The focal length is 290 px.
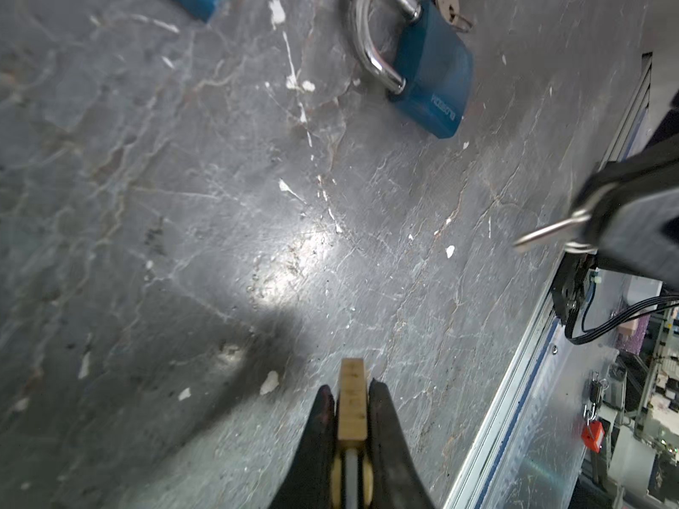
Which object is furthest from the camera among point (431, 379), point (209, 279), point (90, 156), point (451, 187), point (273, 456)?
point (431, 379)

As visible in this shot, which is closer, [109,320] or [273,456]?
[109,320]

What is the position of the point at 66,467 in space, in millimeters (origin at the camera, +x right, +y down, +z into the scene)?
(-67, 49, 76)

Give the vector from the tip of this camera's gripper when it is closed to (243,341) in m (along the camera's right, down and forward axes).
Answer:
(-0.036, -0.020, 0.000)

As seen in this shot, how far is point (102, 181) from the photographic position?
0.068 meters

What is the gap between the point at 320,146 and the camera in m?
0.100

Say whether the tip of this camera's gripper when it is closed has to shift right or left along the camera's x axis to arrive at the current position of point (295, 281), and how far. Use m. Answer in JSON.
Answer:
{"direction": "left", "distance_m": 0.020}

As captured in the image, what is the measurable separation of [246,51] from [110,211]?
0.176 ft

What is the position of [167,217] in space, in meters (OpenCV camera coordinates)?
(-0.045, -0.009, 0.078)

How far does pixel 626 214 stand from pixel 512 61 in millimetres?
146

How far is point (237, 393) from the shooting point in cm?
9.9

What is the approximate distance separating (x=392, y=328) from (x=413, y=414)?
0.061 metres

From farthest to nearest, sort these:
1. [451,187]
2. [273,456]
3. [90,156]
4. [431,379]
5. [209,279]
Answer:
1. [431,379]
2. [451,187]
3. [273,456]
4. [209,279]
5. [90,156]

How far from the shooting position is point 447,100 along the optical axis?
0.375ft

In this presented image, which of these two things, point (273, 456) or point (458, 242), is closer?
point (273, 456)

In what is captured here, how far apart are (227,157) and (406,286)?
9.7cm

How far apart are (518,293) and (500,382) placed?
73 millimetres

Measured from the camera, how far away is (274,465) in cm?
11.4

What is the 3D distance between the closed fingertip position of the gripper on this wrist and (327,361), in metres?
0.026

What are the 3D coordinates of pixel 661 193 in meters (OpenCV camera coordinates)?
(0.076, -0.013, 0.062)

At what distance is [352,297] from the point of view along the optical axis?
4.77 inches

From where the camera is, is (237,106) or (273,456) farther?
(273,456)

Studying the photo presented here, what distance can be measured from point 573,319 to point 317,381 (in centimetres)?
31.5

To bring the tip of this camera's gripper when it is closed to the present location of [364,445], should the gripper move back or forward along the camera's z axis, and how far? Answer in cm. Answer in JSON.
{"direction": "back", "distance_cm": 2.5}

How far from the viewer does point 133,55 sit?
67 millimetres

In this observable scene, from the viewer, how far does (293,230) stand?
10.0 centimetres

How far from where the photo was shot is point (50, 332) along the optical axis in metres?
0.069
